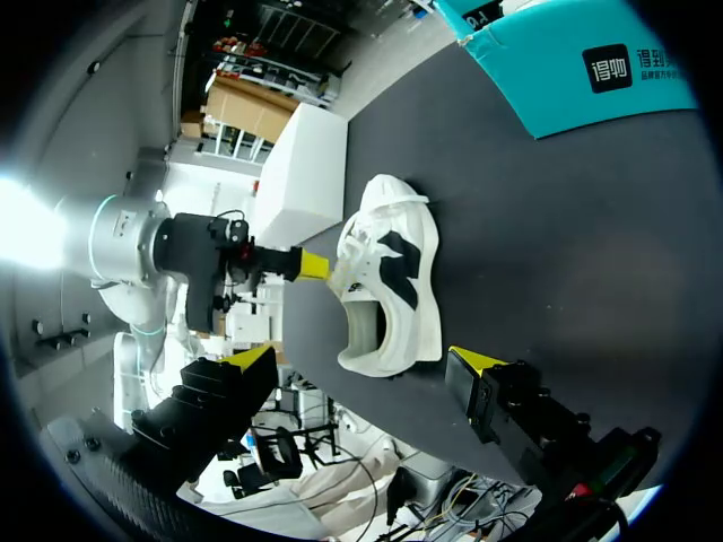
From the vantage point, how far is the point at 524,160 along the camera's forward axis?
8.21 inches

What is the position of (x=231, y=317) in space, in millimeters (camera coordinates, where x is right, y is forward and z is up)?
(-2198, 3493, -851)

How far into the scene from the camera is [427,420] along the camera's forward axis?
0.910 feet

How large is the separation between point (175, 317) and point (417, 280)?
5.221 feet

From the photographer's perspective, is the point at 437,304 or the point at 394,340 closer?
the point at 394,340

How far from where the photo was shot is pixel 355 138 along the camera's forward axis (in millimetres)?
526

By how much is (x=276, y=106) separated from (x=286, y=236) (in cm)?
298.5

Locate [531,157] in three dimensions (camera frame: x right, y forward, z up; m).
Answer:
(0.191, 0.201, 0.124)

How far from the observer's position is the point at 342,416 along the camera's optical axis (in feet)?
5.547

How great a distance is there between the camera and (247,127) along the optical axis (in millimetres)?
2842

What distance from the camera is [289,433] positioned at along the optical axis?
5.020 ft

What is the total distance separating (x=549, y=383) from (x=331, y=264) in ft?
1.557

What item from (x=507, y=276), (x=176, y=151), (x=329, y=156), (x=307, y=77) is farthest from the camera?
(x=176, y=151)

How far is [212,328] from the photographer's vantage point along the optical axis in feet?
0.600

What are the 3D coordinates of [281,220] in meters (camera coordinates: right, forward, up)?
(-0.181, 0.507, 0.103)

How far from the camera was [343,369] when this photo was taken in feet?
1.505

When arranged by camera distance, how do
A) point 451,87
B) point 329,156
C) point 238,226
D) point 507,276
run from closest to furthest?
point 238,226, point 507,276, point 451,87, point 329,156

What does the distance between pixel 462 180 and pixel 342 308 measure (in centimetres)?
33.4

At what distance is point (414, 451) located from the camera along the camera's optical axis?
3.612 feet

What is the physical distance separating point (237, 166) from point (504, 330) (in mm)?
5252

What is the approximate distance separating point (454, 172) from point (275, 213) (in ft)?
1.202

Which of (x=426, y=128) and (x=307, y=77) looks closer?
(x=426, y=128)

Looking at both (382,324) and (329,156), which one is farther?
(329,156)
